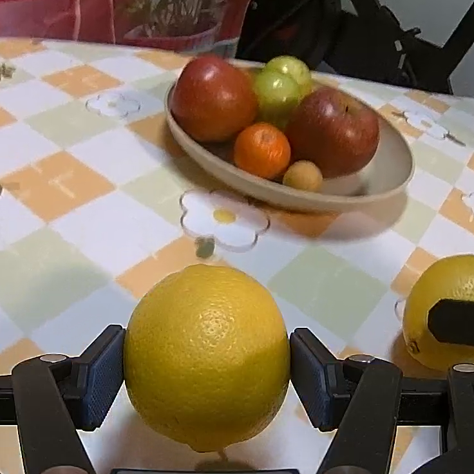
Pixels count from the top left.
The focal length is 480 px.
**Question:** If I tell someone to run a cable straight from the camera to one object, which needs less cable, the red apple located at <335, 131> or the exercise bike located at <295, 15>?
**Answer:** the red apple

**Question:** A time-of-flight sensor at the camera times light round trips. Which gives the longer round trip: the red apple located at <335, 131> or the large yellow citrus located at <206, 358>?
**Answer:** the red apple

**Question:** With pixel x growing to the right, is the x of the red apple located at <335, 131> minus the x of the large yellow citrus located at <206, 358> positive or negative?
**Answer:** positive

**Question:** If y grows downward from the top of the photo, does the exercise bike located at <295, 15> have a bigger y than the large yellow citrus located at <206, 358>?
**Answer:** no

**Question:** After a quarter turn clockwise, is the red apple located at <335, 131> above or below the large yellow citrus located at <206, 358>?
**Answer:** below

